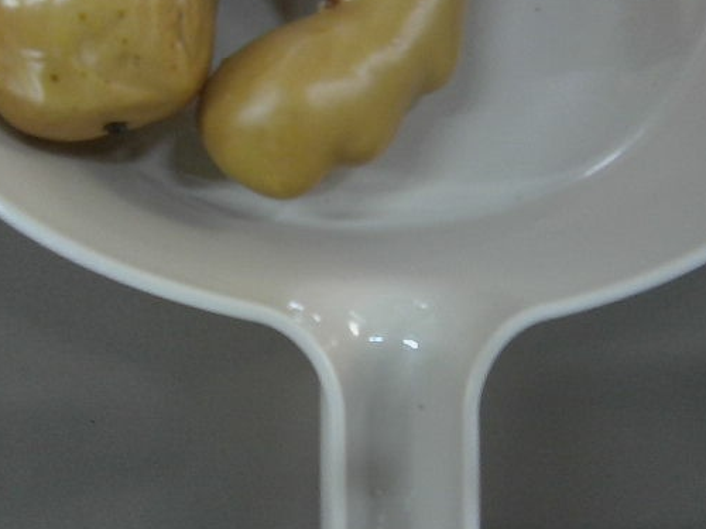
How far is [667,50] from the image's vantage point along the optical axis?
7.66 inches

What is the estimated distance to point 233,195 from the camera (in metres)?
0.18

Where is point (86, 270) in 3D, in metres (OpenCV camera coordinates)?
(-0.076, 0.002, 0.187)

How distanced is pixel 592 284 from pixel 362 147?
6.2 centimetres

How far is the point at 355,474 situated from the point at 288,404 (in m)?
0.07

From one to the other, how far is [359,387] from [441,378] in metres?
0.02

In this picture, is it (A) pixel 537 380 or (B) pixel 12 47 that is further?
(A) pixel 537 380

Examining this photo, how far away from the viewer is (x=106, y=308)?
7.47 inches

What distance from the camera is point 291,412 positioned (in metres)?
0.20

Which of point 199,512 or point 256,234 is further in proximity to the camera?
point 199,512

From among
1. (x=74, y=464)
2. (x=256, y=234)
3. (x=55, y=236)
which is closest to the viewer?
(x=55, y=236)

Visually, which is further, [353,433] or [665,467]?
[665,467]

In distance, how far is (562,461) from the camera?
223 millimetres

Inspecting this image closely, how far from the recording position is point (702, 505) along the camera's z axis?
0.23 metres

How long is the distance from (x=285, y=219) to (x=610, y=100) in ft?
0.33

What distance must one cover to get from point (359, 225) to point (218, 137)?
0.05 meters

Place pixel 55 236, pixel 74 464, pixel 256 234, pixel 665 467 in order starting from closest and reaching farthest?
1. pixel 55 236
2. pixel 256 234
3. pixel 74 464
4. pixel 665 467

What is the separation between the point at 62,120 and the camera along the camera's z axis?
0.14 meters

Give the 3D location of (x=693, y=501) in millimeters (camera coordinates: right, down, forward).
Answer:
(121, 84, 234)

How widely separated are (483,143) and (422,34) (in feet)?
0.15

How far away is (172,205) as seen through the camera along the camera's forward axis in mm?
176

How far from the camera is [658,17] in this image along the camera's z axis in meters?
0.19

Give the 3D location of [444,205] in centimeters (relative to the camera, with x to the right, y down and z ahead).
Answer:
(2.6, -1.7, 19.2)
